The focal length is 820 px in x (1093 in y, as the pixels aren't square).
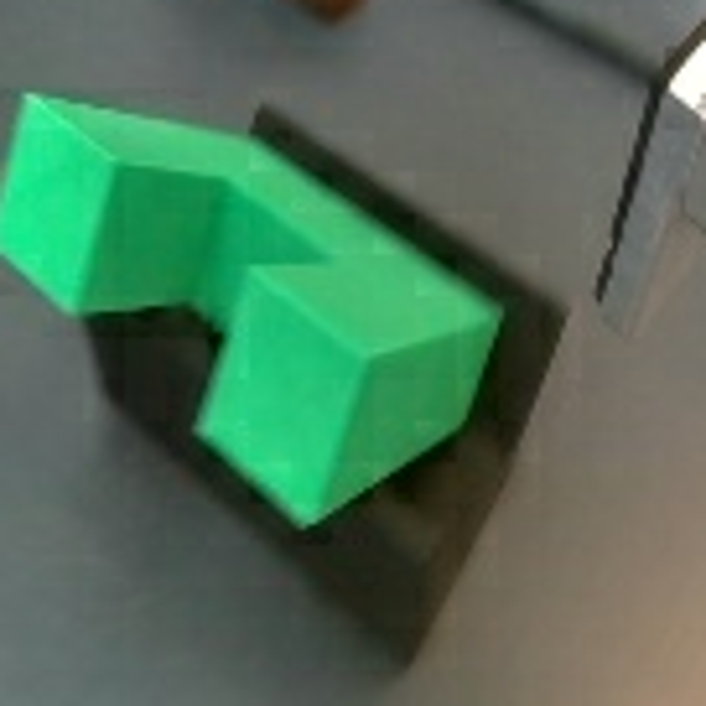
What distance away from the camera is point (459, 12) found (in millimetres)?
376

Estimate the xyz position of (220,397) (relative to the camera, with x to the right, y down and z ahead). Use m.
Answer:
(-0.028, 0.007, 0.175)

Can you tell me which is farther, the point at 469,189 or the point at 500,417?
the point at 469,189

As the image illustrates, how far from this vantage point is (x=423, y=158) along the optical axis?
1.074ft

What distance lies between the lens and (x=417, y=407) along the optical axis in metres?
0.20

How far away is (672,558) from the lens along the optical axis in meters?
0.24

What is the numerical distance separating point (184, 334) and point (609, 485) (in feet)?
0.45

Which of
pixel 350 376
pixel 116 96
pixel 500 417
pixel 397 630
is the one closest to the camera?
pixel 350 376

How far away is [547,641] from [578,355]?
0.08 meters

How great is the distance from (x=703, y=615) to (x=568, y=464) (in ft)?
0.17

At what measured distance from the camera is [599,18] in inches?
14.11

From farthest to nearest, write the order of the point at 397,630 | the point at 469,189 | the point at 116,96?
the point at 116,96, the point at 469,189, the point at 397,630

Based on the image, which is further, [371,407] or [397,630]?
[397,630]

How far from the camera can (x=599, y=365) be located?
27.9cm

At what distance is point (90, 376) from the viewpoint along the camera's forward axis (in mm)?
272

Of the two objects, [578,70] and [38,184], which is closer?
[38,184]

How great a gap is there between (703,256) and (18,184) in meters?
0.24

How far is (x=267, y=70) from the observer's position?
351 millimetres

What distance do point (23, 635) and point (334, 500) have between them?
0.11 metres

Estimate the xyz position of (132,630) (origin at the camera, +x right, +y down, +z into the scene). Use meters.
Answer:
(-0.060, 0.057, 0.232)

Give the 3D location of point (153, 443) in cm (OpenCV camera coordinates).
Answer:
(-6.2, 2.1, 26.0)

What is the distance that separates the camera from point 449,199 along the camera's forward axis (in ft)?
1.04

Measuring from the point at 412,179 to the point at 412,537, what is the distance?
15.4 cm
